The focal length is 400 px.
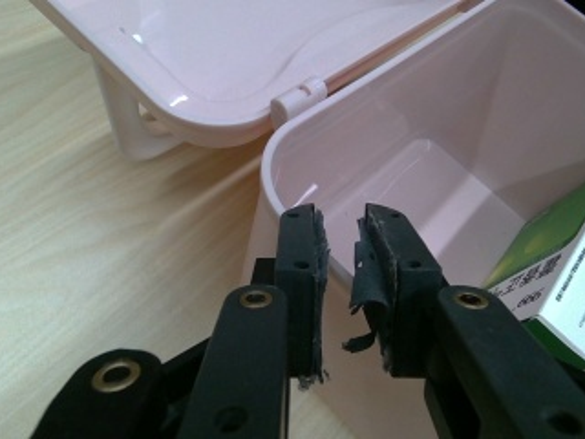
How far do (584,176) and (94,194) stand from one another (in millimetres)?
305

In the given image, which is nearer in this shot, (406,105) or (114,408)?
(114,408)

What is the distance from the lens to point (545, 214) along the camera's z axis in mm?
265

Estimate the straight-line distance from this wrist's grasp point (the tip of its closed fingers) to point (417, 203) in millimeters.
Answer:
187

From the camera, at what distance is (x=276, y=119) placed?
141 millimetres

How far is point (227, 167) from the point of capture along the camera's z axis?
0.879 ft

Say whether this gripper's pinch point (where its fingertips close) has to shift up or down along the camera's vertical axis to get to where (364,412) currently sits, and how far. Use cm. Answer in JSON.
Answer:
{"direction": "down", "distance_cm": 8.0}

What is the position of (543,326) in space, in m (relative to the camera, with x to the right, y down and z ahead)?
(0.099, 0.042, 0.152)

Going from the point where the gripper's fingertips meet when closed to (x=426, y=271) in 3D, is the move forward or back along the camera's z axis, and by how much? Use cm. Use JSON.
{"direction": "back", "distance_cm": 3.9}

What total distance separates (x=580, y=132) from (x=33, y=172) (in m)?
0.33

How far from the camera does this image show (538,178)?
0.27 metres

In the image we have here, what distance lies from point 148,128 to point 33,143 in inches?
3.47

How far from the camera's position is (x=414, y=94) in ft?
0.69

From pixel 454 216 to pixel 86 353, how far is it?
0.25m

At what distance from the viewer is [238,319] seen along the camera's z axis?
6.6 centimetres

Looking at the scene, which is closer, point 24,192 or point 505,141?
point 24,192

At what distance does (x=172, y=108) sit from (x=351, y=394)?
13.9cm

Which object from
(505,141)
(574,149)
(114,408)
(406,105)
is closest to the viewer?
(114,408)

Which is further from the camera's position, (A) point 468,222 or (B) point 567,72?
(A) point 468,222

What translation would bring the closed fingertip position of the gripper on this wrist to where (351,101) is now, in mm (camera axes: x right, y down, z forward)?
(9, -52, 36)

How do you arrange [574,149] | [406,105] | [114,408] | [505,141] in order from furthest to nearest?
[505,141] → [574,149] → [406,105] → [114,408]

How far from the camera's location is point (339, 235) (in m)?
0.26

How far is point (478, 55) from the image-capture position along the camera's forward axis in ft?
0.77

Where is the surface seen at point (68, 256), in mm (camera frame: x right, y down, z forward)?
(-122, 20, 220)

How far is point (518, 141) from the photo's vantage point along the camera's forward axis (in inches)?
10.42

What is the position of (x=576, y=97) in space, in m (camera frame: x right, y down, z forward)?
(0.167, -0.071, 0.225)

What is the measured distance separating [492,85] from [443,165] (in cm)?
7.0
